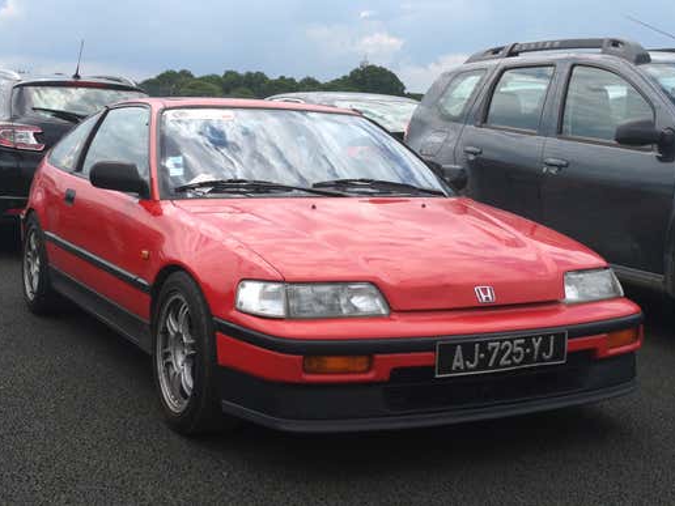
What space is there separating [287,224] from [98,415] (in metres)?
1.14

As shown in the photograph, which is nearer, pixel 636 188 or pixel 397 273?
pixel 397 273

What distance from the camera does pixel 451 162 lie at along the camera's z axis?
7104 millimetres

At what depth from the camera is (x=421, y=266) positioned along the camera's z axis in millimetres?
3682

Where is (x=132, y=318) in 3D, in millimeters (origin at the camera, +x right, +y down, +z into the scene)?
(-919, 294, 4537)

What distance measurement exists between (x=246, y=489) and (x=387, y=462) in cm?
56

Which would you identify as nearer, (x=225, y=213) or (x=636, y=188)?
(x=225, y=213)

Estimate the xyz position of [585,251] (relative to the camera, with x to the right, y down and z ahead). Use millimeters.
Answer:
(1031, -5, 4214)

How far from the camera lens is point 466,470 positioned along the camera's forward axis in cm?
362

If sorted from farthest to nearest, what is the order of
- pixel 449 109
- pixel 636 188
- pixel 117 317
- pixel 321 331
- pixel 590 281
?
pixel 449 109, pixel 636 188, pixel 117 317, pixel 590 281, pixel 321 331

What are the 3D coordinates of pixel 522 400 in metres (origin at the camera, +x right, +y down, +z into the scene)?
(0.67, 0.53, 3.64)

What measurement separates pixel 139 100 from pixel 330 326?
2489 millimetres

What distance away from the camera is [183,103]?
200 inches

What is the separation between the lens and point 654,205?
5571 mm

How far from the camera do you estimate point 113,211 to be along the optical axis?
485 cm

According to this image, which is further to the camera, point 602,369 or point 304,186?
point 304,186

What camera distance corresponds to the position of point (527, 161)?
6446 millimetres

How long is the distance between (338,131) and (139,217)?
1.19 m

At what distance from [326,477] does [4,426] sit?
1388 mm

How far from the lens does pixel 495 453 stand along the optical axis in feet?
12.5

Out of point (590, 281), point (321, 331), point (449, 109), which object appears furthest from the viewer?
point (449, 109)

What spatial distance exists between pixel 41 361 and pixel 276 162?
1.61 metres

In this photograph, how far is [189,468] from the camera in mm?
3592
